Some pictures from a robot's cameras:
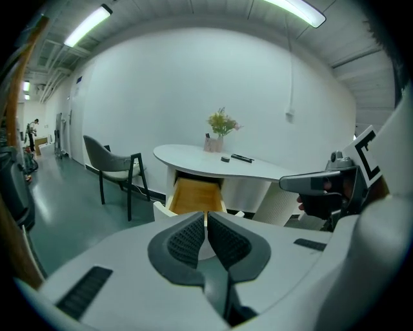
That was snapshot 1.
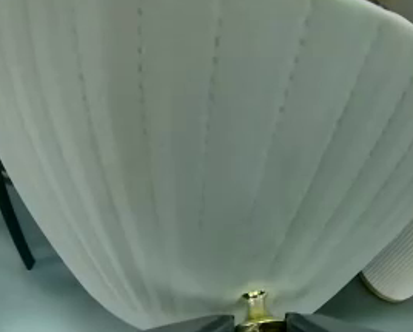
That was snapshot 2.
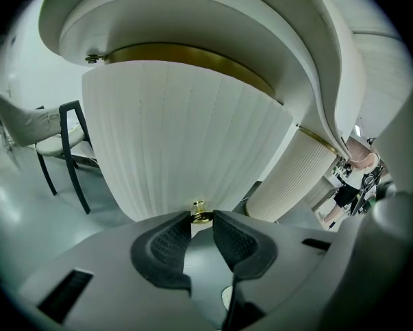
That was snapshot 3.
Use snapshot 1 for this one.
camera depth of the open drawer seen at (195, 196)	559 millimeters
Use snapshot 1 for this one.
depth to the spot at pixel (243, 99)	831 millimeters
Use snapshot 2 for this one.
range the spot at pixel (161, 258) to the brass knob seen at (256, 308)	49 millimeters
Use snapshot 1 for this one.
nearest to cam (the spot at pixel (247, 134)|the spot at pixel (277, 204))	the spot at pixel (277, 204)
